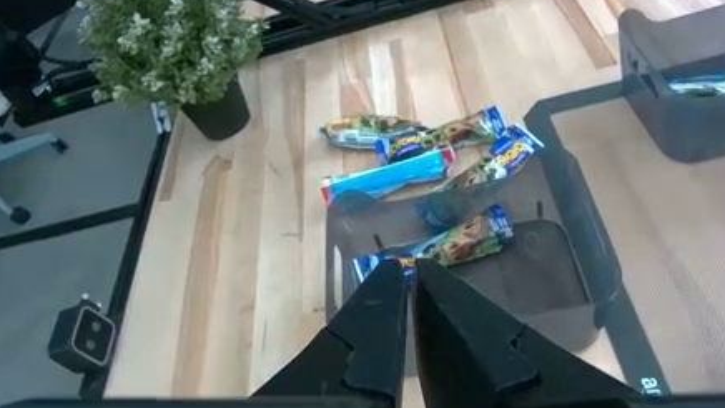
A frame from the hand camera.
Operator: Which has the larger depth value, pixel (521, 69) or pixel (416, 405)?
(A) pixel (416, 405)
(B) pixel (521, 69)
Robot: B
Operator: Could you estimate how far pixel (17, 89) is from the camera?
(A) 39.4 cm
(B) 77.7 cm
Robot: B
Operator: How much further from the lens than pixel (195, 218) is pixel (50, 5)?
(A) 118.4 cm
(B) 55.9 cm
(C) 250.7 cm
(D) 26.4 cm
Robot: C
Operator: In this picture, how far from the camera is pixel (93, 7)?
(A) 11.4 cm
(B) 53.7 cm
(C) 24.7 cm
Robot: B
